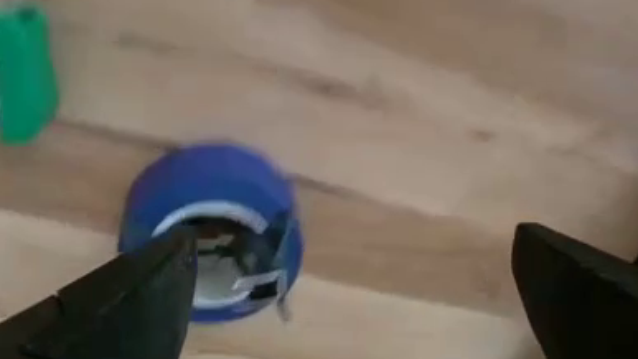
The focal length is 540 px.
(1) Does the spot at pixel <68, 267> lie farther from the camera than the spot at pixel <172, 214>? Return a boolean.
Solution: True
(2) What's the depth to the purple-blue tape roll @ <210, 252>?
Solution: Somewhere near 7 inches.
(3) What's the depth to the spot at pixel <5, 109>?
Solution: Roughly 6 inches from the viewpoint.
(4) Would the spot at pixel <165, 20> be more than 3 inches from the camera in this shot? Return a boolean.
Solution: True
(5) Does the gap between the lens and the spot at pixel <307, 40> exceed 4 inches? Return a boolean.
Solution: True
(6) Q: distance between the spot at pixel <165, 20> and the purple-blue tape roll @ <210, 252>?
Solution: Just about 3 inches.
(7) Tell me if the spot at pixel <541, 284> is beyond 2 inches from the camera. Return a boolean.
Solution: True
